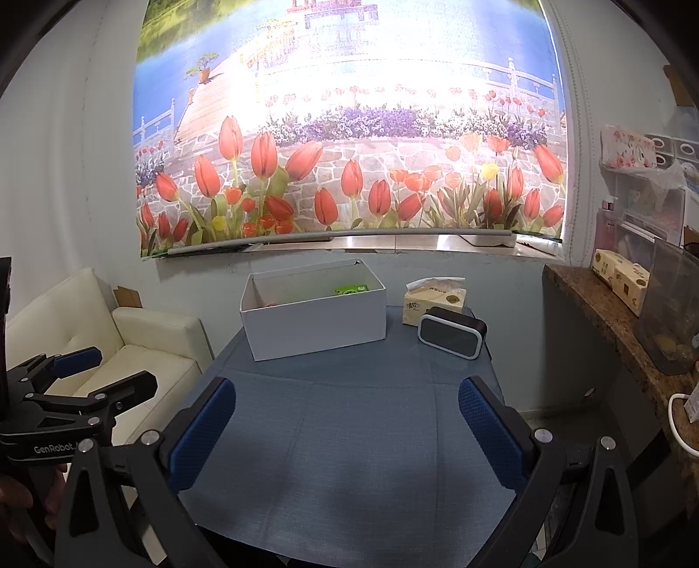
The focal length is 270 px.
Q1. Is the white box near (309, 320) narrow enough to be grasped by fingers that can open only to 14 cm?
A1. no

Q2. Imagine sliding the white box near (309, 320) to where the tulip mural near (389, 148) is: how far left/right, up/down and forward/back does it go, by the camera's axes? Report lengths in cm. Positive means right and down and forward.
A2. [+17.9, -41.9, +7.9]

